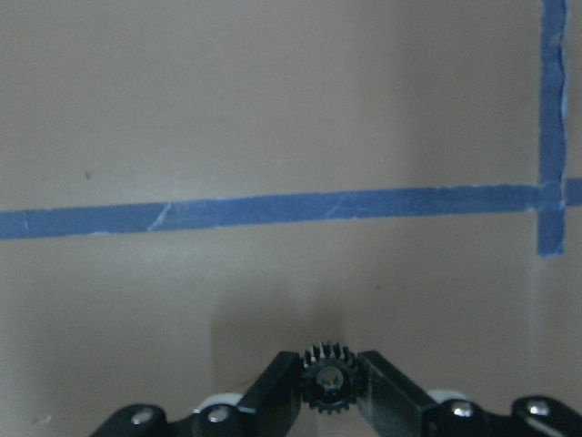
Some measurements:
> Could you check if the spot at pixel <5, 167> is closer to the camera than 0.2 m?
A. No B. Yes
B. Yes
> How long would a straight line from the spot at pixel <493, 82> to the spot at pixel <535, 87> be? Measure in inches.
0.6 in
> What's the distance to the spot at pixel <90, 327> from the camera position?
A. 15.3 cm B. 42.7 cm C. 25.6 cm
A. 15.3 cm
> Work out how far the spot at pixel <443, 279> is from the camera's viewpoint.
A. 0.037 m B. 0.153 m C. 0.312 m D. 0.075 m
B. 0.153 m
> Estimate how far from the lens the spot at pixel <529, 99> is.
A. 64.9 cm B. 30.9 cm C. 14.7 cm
C. 14.7 cm
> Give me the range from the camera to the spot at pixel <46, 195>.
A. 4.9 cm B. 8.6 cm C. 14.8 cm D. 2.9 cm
C. 14.8 cm
